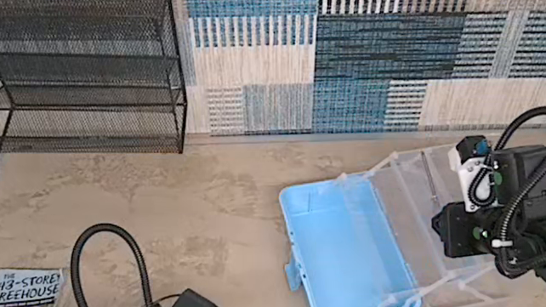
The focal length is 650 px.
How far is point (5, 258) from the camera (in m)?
1.08
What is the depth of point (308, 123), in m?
1.26
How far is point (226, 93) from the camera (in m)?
1.20
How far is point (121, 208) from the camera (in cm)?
114.2
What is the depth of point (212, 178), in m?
1.18
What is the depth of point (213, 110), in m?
1.22
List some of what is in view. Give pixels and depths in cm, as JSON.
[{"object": "blue plastic tool box", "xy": [349, 268], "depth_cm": 105.0}, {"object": "black wire mesh shelf", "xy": [98, 71], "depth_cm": 116.2}]
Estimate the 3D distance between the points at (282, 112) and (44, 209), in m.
0.47
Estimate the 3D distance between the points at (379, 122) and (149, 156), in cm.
45.0
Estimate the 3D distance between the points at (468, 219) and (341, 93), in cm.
48.1
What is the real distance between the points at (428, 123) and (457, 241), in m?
0.52
